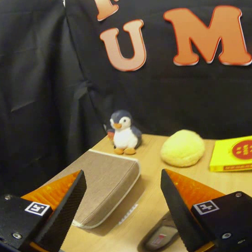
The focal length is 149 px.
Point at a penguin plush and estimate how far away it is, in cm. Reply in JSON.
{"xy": [124, 132], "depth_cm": 68.1}
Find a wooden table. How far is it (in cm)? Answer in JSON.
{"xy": [238, 185], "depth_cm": 34.1}
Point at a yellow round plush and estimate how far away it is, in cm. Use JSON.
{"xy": [182, 148], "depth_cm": 50.2}
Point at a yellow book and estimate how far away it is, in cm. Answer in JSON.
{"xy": [244, 152], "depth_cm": 40.8}
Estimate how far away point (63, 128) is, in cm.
102.3
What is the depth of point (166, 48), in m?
0.65
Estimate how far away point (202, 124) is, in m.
0.72
